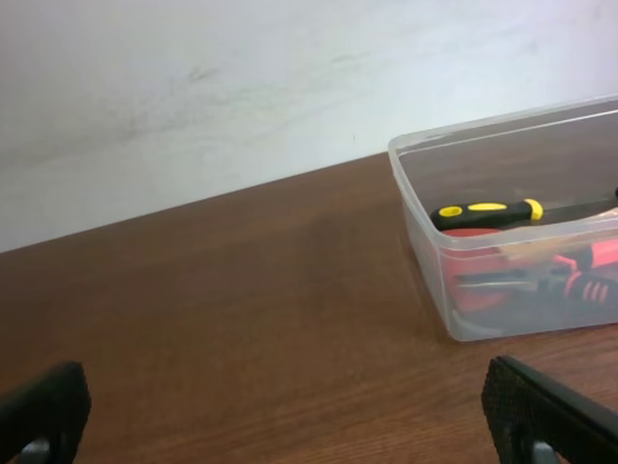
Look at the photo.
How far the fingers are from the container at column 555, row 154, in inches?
16.2 in
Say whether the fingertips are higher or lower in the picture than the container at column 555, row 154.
Lower
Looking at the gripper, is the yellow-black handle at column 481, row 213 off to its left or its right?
Right
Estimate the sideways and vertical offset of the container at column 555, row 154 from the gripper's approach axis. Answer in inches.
Right 10.1 in / down 1.4 in
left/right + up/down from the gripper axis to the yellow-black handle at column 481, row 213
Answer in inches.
Right 7.2 in / down 3.4 in
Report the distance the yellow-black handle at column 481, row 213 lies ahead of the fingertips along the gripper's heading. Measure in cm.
29.3 cm
